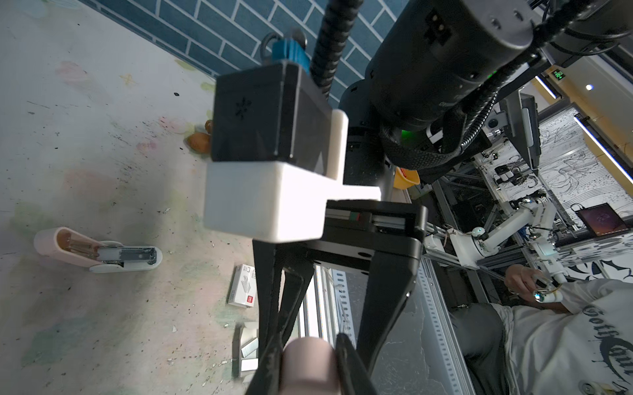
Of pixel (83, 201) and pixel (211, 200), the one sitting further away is pixel (83, 201).
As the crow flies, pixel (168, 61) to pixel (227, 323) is 470 millimeters.
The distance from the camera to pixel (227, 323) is 310 millimeters.
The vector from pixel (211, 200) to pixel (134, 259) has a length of 282 millimeters.
